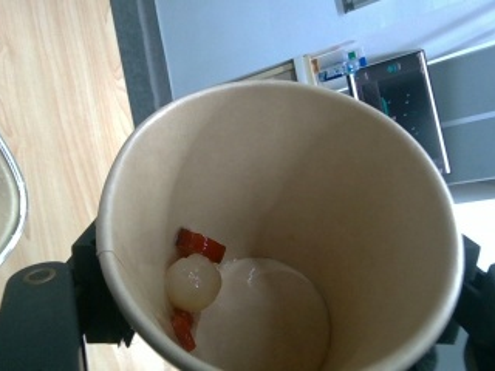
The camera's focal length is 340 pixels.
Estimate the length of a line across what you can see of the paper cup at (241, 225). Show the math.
True size ≈ 7.4 cm
Edges: (98, 225), (455, 225)
Size in pixels = 455 - 98 = 357 px
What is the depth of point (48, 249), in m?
0.325
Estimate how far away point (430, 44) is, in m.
1.634
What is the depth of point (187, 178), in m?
0.107
